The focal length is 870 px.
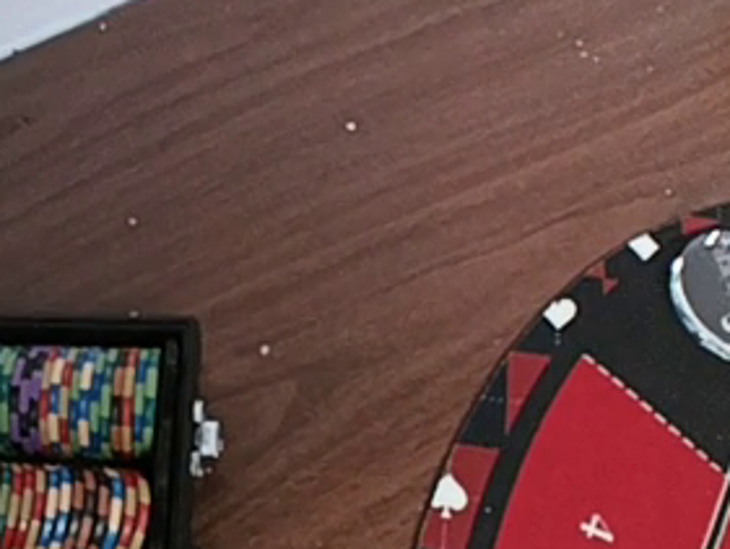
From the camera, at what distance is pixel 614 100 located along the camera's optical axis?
435 millimetres

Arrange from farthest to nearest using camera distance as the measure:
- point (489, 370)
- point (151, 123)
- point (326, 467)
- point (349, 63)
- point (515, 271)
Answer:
point (349, 63) > point (151, 123) > point (515, 271) > point (489, 370) > point (326, 467)

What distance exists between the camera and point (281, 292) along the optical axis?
1.165 ft

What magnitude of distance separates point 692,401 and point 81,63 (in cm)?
32.5

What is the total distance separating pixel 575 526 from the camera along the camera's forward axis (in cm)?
31.2

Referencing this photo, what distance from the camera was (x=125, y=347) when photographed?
30.0cm

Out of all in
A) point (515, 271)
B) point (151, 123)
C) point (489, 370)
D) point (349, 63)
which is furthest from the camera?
point (349, 63)

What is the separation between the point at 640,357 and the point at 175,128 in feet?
0.75

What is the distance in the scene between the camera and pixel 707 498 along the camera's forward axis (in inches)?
12.74

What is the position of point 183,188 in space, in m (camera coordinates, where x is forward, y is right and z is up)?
(0.378, -0.079, 0.038)

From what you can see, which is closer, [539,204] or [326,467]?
[326,467]

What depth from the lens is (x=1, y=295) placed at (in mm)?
342

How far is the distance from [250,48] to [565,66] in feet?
0.53

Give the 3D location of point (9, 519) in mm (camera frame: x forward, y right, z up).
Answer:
(253, -112, -77)

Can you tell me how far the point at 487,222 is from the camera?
38.4 centimetres

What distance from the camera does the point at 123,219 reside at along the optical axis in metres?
0.37

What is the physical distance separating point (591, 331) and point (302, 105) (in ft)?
0.55

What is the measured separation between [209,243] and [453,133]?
128mm

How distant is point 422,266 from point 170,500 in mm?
150

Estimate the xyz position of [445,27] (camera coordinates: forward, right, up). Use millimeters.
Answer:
(451, 44, 130)

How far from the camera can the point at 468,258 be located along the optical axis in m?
0.37

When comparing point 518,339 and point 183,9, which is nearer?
point 518,339

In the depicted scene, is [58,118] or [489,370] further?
[58,118]
